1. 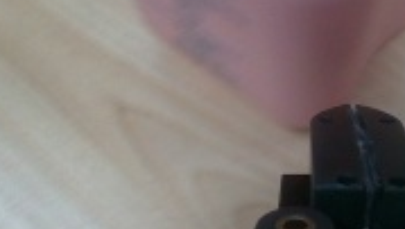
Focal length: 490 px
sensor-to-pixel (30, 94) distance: 0.156 m
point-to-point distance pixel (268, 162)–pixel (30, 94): 0.073 m
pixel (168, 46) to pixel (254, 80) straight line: 0.039 m
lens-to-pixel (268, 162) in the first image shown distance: 0.134 m
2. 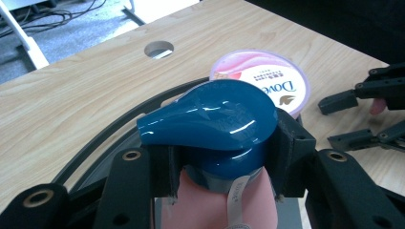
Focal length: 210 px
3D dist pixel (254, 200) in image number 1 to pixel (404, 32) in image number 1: 0.068 m
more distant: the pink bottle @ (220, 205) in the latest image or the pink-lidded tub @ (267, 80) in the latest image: the pink-lidded tub
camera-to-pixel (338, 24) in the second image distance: 1.023 m
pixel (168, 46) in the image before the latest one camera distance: 0.154 m
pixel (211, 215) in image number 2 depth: 0.086 m
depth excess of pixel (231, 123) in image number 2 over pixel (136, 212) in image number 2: 0.026 m
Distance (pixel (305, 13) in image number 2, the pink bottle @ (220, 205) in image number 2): 1.281 m
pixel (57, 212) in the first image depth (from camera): 0.139 m
